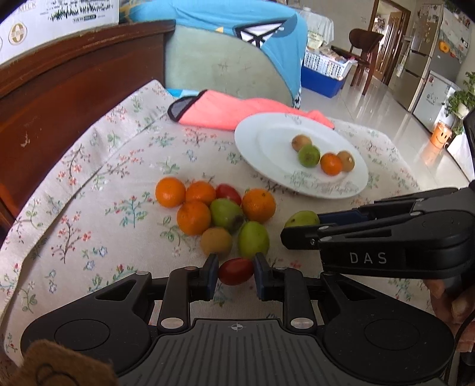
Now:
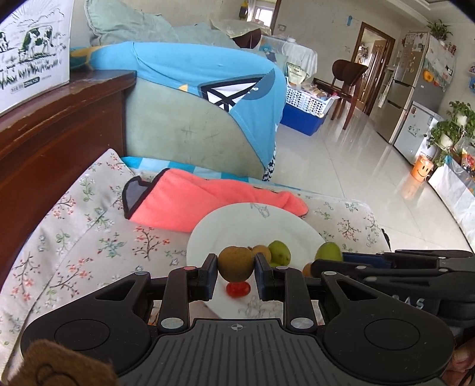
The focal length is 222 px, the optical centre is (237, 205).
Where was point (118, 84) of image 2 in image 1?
[161, 26]
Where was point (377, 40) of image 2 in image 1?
[392, 12]
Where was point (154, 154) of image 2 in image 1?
[192, 88]
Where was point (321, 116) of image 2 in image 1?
[340, 78]
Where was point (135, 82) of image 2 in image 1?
[174, 28]
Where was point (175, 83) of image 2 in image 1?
[211, 26]
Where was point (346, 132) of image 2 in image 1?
[366, 100]
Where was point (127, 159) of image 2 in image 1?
[169, 90]
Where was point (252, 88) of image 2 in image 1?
[279, 28]
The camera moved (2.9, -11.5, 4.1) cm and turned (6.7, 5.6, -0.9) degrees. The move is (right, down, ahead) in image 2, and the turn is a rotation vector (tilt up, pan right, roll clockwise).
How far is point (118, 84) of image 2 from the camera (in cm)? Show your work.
In image 1: (161, 26)
Lens distortion: too large to triangulate
Depth by eye ≈ 30.5 cm
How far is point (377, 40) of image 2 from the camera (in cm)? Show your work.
In image 1: (392, 12)
Lens distortion: too large to triangulate
Depth by eye ≈ 310.2 cm
